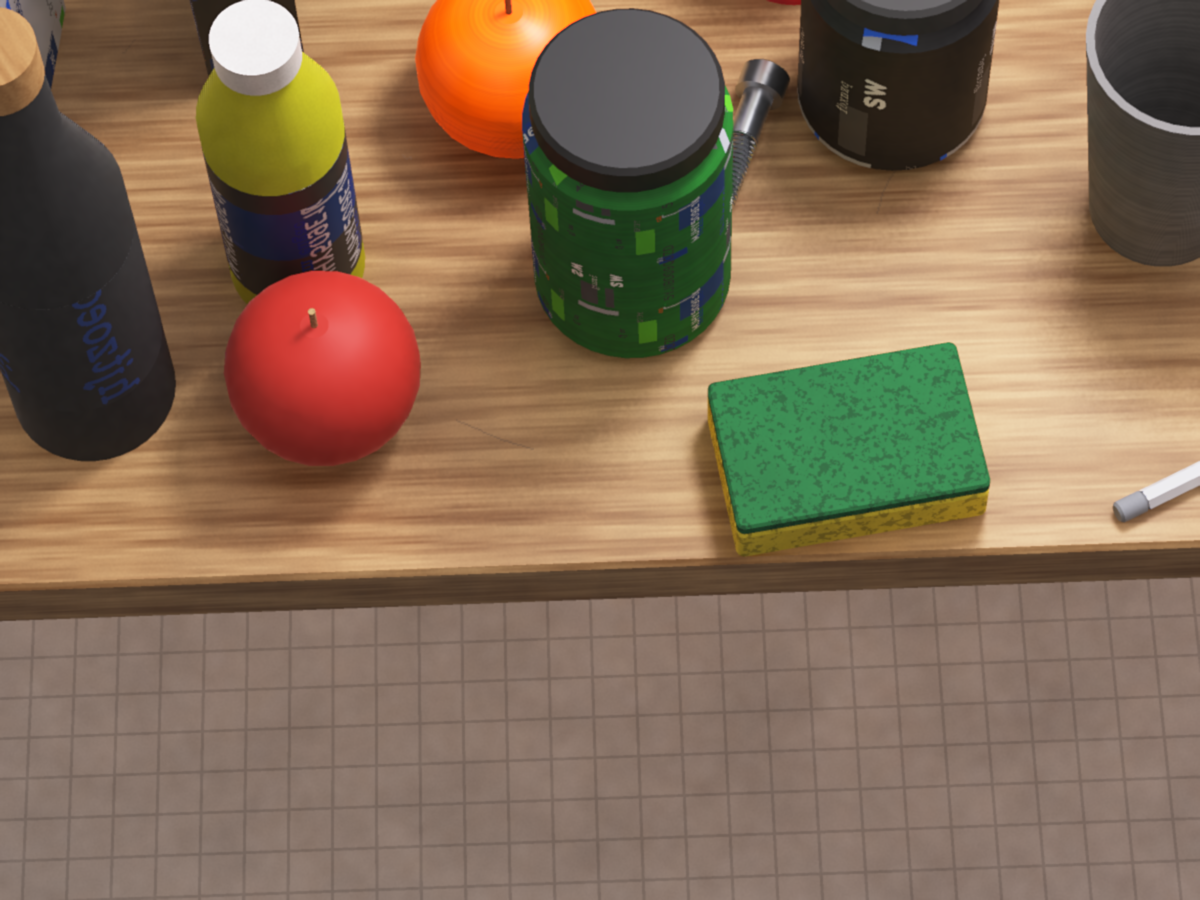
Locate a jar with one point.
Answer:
(629, 182)

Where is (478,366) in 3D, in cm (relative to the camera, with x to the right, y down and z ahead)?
(-4.5, -3.1, 138.6)

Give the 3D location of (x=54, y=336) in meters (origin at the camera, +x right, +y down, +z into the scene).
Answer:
(-0.186, -0.039, 1.286)

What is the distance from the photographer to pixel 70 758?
6.573ft

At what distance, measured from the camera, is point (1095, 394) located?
1375 mm

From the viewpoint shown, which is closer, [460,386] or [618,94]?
[618,94]

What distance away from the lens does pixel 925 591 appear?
2.035 meters

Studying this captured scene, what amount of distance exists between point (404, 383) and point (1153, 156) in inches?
10.78

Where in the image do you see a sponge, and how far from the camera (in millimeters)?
[847,449], 1338 millimeters

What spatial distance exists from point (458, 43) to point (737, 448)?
18.2 centimetres

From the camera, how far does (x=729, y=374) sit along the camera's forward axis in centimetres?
138.2

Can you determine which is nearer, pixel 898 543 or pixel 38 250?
pixel 38 250

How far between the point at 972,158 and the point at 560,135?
212mm

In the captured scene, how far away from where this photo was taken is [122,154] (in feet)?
4.691

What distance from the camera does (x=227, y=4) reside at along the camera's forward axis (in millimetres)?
1389

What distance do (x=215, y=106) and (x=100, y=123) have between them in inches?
6.15

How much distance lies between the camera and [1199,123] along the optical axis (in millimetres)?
1397

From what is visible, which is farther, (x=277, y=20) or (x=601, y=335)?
(x=601, y=335)

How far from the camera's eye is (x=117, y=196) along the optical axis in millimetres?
1257
